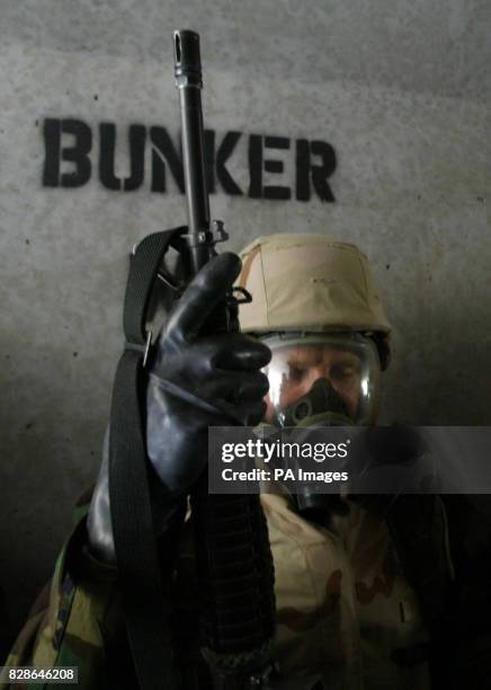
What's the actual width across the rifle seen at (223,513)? The real-world width of the rifle seen at (223,513) is close to 5.6 cm.
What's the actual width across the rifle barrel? The real-world width of the rifle barrel is close to 2.0 cm.
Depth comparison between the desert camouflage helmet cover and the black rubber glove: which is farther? In this photo, of the desert camouflage helmet cover and the black rubber glove, the more distant one is the desert camouflage helmet cover.
